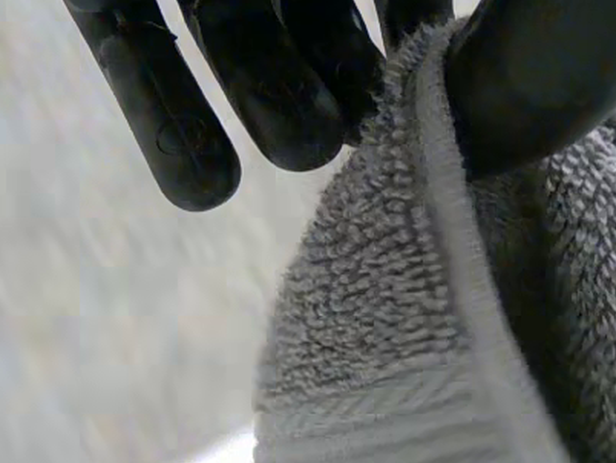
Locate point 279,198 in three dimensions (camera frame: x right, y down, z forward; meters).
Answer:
(-0.027, -0.034, 0.614)

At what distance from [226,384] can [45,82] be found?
1.049 feet

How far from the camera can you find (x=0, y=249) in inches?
21.04

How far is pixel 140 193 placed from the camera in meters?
0.569

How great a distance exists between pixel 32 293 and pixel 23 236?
0.049 meters

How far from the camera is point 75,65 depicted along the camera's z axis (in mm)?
549

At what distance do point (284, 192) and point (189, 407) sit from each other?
0.732 feet

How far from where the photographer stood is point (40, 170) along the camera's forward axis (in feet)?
1.779

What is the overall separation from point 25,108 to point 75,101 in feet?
0.131

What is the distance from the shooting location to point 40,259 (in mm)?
544

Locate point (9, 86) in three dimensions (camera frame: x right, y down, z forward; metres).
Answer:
(-0.251, -0.124, 0.533)

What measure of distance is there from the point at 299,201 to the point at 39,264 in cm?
24.1

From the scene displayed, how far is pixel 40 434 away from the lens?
21.57 inches

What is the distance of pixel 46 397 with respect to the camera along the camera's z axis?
1.799 feet

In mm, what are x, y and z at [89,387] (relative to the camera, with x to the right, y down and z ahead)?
(-190, 136, 559)

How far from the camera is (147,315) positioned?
0.574 m

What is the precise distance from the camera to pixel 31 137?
540mm

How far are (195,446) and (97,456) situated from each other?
8.4 cm
